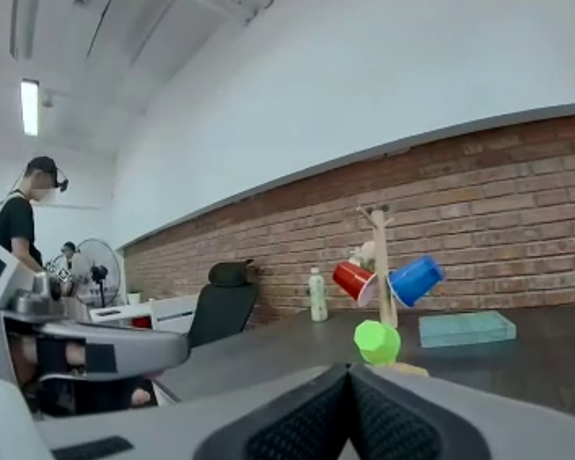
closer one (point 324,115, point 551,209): Point 551,209.
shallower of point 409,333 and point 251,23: Point 409,333.
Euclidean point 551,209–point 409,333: 0.7 metres.
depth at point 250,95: 1.5 metres.
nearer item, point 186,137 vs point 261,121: Point 261,121.
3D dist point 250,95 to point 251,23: 0.7 metres.
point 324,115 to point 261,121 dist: 0.4 metres.
